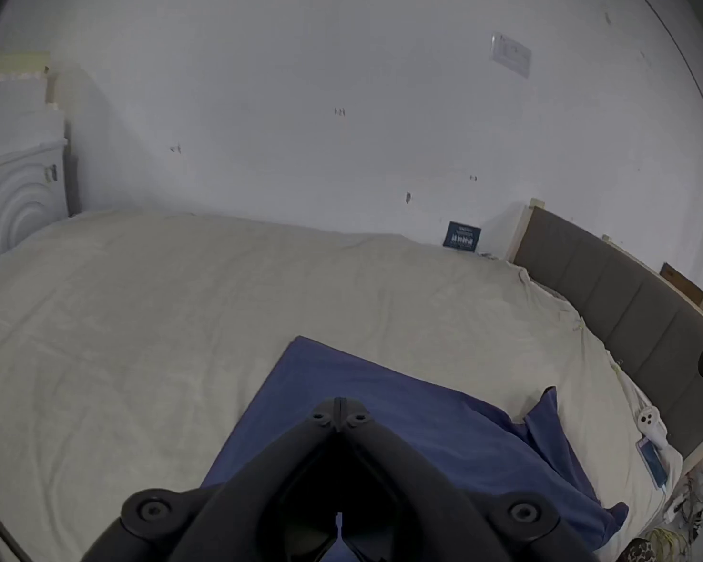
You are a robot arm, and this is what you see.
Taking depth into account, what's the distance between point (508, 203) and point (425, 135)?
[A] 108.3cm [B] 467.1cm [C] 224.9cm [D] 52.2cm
[D] 52.2cm
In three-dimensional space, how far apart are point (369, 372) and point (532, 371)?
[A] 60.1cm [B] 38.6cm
[B] 38.6cm
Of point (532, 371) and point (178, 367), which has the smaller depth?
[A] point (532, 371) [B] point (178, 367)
[B] point (178, 367)
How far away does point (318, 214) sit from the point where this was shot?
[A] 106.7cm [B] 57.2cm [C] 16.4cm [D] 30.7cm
[A] 106.7cm
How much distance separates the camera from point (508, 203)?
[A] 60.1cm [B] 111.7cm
[B] 111.7cm
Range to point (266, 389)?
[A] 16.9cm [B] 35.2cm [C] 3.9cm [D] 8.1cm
[B] 35.2cm
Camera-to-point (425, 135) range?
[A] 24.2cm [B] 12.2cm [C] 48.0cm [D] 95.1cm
[D] 95.1cm
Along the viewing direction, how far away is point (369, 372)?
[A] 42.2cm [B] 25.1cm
[A] 42.2cm
